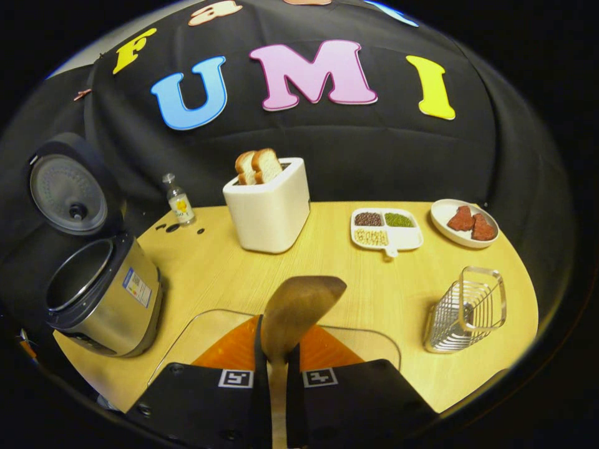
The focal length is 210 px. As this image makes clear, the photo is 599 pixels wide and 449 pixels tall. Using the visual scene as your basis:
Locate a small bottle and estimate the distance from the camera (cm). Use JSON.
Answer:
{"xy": [180, 202], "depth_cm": 50.5}

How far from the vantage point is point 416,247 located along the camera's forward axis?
0.350 meters

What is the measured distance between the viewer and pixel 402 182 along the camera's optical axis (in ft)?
2.009

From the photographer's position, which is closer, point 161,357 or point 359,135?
point 161,357

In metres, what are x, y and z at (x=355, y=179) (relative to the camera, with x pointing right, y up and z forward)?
(0.189, 0.166, 0.628)

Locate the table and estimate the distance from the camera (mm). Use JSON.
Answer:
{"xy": [211, 268], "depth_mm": 374}

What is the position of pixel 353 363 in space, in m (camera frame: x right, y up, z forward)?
(0.029, -0.074, 0.070)

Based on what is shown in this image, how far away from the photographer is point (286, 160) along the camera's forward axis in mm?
459

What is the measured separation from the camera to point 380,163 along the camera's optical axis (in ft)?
1.931

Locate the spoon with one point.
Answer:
(299, 309)

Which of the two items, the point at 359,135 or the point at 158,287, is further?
the point at 359,135

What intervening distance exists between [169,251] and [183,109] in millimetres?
549

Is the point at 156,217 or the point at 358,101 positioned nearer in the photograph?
the point at 358,101

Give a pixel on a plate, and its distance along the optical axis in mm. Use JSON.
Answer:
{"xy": [443, 214], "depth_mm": 433}

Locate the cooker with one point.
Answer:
[103, 294]

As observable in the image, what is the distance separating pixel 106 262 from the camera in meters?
0.173

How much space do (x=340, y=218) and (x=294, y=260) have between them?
19.0 centimetres

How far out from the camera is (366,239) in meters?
0.394

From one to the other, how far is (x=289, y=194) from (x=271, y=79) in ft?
1.497

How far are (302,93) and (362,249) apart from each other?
0.526 meters

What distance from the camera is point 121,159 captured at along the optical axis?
0.570m

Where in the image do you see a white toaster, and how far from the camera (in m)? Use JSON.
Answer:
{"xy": [267, 202], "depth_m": 0.334}

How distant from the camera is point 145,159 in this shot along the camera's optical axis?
0.581 meters
